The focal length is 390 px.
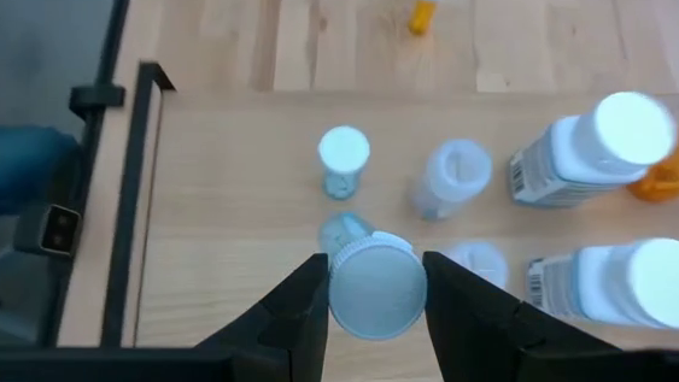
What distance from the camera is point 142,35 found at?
0.456 meters

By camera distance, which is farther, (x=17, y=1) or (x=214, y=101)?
(x=17, y=1)

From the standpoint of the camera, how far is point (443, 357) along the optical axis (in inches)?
3.45

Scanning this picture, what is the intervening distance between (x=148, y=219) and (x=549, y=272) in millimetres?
243

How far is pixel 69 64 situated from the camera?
132.8 cm

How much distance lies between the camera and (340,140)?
0.208m

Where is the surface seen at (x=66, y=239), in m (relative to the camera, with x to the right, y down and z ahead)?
(-0.259, 0.046, 0.365)

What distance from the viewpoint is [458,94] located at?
284 mm

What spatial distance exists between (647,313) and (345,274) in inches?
5.88

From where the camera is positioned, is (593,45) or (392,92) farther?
(593,45)

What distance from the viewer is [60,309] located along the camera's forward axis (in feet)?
1.199

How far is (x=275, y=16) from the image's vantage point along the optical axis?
47.1 centimetres

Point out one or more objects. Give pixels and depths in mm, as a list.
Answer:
- orange bottle (428, 6): 419 mm

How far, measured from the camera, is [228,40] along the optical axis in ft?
1.506

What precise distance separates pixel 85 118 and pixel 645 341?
0.544 m

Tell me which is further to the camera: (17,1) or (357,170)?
(17,1)

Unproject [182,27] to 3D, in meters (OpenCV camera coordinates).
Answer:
(-0.185, -0.194, 0.462)

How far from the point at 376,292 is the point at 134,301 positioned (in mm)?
186
